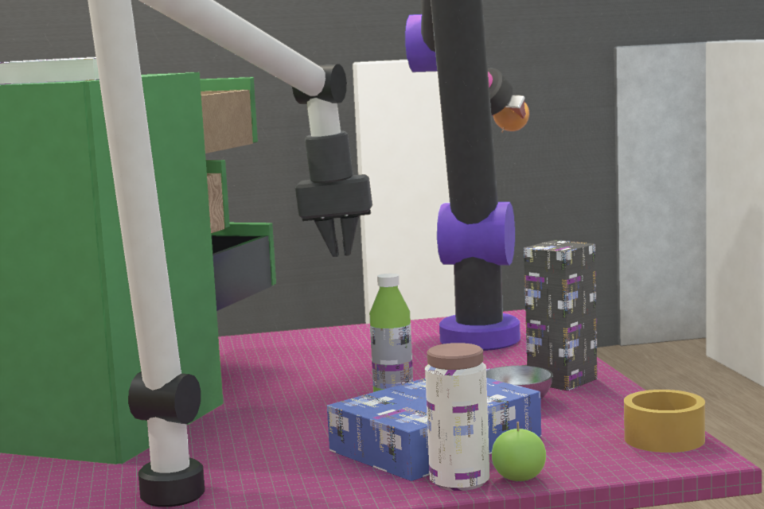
Measured point to point, the box near x=562, y=311 and the bottle near x=390, y=336 are 0.24 m apart.
The depth of the bottle near x=390, y=336 is 1.68 m.
The depth at the jar near x=457, y=417 is 1.32 m.
